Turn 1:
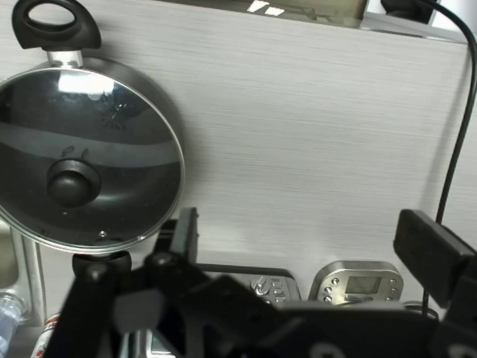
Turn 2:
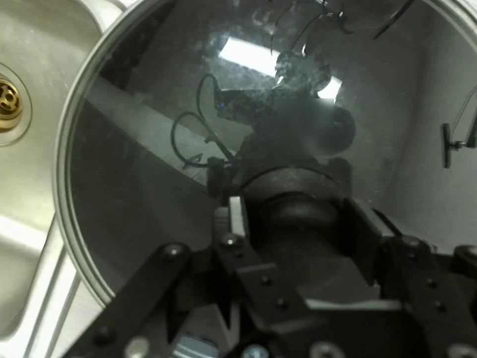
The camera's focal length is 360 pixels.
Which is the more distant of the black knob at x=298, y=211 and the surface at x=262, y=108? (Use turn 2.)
The surface at x=262, y=108

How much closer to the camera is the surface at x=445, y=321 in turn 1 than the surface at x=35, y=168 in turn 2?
41.3 centimeters

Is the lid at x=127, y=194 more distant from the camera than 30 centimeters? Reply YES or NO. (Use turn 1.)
YES

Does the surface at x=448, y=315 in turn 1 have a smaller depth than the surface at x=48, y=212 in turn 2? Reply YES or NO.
YES

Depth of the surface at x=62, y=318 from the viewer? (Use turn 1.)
Approx. 8.8 centimeters

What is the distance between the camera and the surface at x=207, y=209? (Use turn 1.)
Approx. 59.7 centimeters

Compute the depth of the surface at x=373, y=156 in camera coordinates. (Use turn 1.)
Approx. 56.9 centimeters

